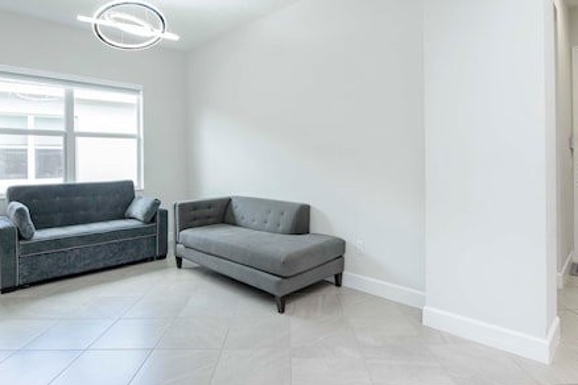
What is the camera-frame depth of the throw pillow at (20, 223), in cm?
331.2
